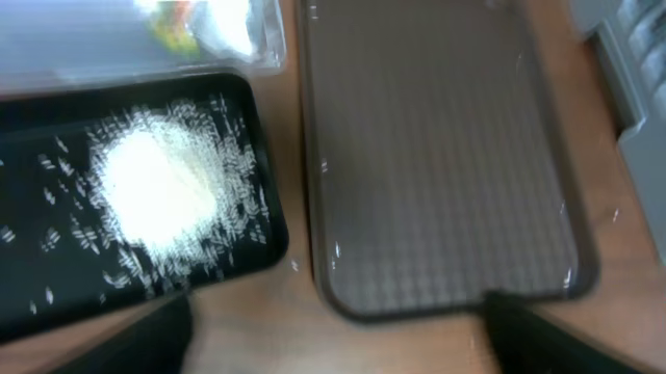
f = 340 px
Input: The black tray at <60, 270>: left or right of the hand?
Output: Pretty sure it's left.
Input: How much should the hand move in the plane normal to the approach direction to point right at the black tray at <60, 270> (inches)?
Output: The gripper should go 9 inches left and 4 inches down.
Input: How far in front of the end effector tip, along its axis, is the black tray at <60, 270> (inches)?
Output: Close to 6 inches.
